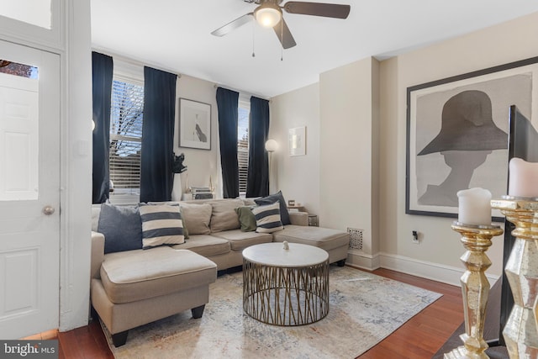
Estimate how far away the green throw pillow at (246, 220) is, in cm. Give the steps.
Edges: (243, 206), (249, 231)
Actual size ≈ 35.5 cm
Size in pixels = √((249 - 243)² + (231 - 206)²) = 26 px
Focal length ≈ 270 px
Distance from the camera = focal length × actual size / size in pixels = 270 × 35.5 / 26 = 368.7 cm
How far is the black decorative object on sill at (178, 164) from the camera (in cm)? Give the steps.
Edges: (180, 153), (180, 173)
Actual size ≈ 27.8 cm
Size in pixels = 173 - 153 = 20 px
Distance from the camera = focal length × actual size / size in pixels = 270 × 27.8 / 20 = 375.3 cm
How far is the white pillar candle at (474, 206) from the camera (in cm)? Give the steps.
Edges: (474, 187), (474, 225)
Actual size ≈ 7.9 cm
Size in pixels = 225 - 187 = 38 px
Distance from the camera = focal length × actual size / size in pixels = 270 × 7.9 / 38 = 56.1 cm
